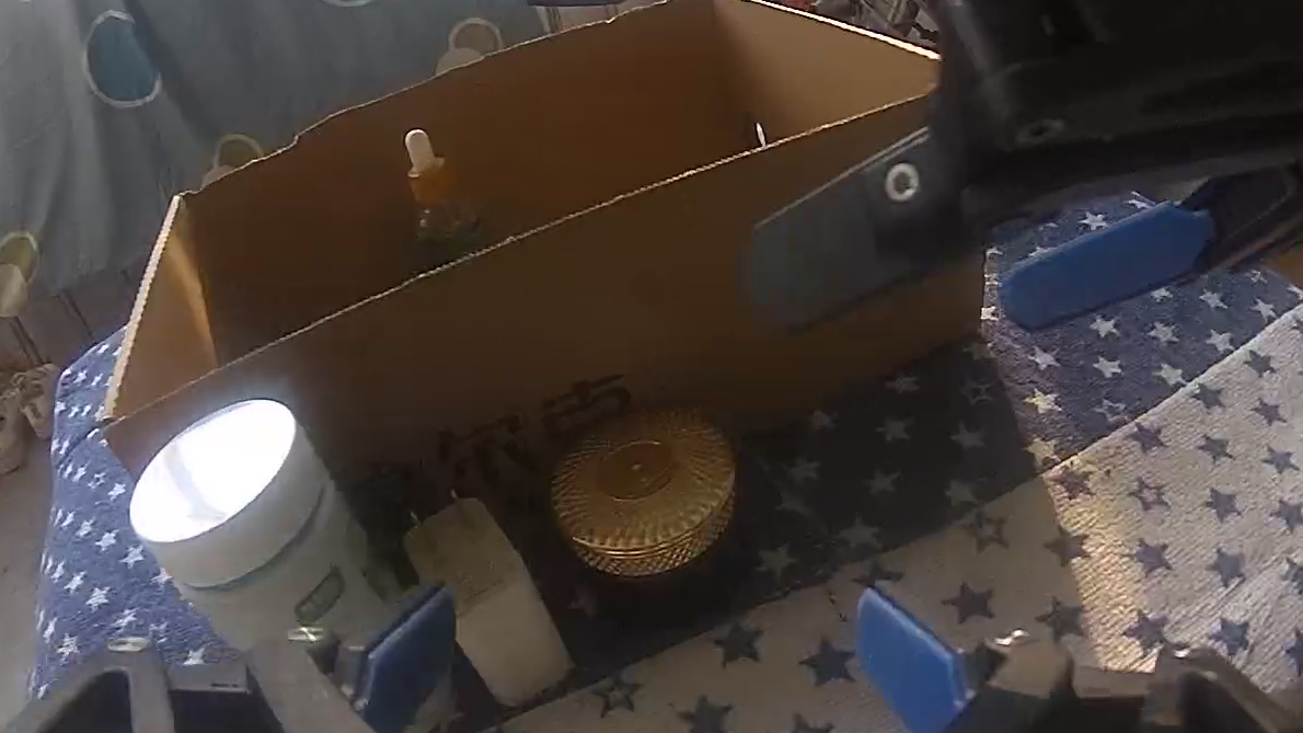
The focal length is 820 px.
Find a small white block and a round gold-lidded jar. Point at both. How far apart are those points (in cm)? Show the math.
Small white block: at (500, 598), depth ≈ 21.5 cm
Round gold-lidded jar: at (645, 505), depth ≈ 23.8 cm
Gap in the image plane ≈ 4.5 cm
Depth gap = 23.8 - 21.5 = 2.3 cm
Distance = √(gap in the image plane² + depth gap²) = √(4.5² + 2.3²) = 5.1 cm
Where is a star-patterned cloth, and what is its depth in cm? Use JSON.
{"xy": [1196, 489], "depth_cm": 23.6}
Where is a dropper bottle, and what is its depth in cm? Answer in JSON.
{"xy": [433, 198], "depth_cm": 37.0}
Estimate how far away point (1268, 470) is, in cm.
23.1
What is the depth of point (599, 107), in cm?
43.1
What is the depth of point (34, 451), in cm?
142.8
